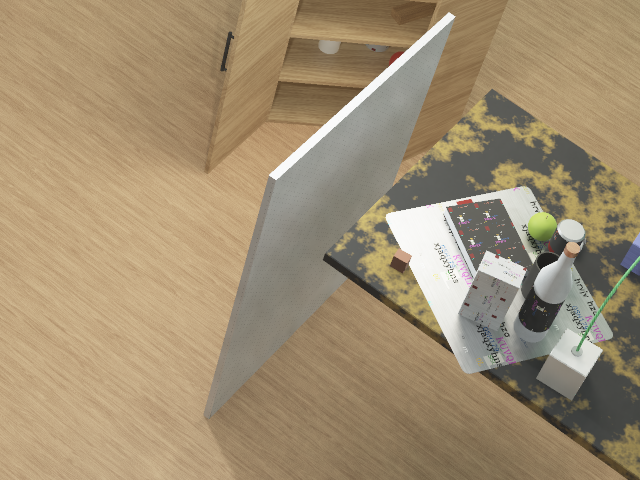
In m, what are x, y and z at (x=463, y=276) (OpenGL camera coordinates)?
(0.324, -0.082, -3.594)

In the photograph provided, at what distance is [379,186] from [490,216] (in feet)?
2.245

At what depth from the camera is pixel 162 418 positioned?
4259 millimetres

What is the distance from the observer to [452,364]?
4558 millimetres

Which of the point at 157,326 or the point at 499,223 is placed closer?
the point at 499,223

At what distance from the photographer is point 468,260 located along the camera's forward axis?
3.607 metres

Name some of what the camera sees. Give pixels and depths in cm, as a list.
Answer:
- book (485, 233): 364.9 cm
- box (492, 291): 342.8 cm

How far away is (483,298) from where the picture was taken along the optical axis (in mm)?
3456

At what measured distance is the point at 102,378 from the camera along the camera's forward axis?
14.098 ft

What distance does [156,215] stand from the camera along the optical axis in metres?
4.670

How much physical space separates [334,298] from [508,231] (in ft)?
3.427

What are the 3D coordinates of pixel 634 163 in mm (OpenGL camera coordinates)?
(1026, 250, -5192)

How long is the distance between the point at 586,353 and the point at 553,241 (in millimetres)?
311

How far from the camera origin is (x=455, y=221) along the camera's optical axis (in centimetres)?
365.3

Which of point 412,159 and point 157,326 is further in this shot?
point 412,159

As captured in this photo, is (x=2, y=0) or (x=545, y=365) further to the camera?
(x=2, y=0)

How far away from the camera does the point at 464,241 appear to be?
3.622 metres

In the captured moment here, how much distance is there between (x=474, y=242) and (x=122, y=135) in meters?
1.567
